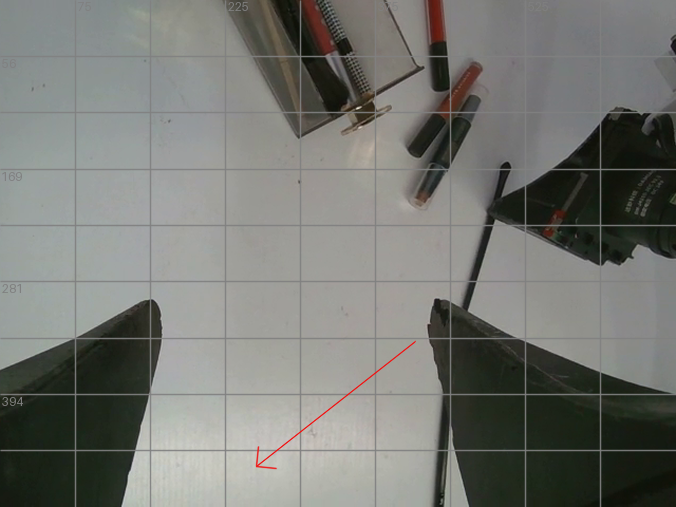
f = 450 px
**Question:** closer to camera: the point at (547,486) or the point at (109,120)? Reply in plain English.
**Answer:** It looks like the point at (547,486) is nearer.

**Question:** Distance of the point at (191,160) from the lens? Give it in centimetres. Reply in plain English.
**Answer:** Maybe 30.9 cm.

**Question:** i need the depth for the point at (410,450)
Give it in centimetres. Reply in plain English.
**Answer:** Its depth is about 38.4 cm.

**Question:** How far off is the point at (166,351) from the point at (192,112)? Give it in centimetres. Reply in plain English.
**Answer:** About 16.6 cm.

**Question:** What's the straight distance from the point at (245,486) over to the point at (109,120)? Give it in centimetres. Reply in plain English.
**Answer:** 27.2 cm

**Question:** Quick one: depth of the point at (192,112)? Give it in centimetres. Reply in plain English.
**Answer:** The point at (192,112) sits about 30.9 cm away.

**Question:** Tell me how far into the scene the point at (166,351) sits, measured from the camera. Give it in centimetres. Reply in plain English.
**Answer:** The depth is 30.0 cm.

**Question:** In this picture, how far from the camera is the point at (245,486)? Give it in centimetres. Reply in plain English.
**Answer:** Looks like 32.3 cm.

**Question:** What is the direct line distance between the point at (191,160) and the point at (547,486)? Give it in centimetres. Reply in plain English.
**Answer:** Around 28.6 cm.

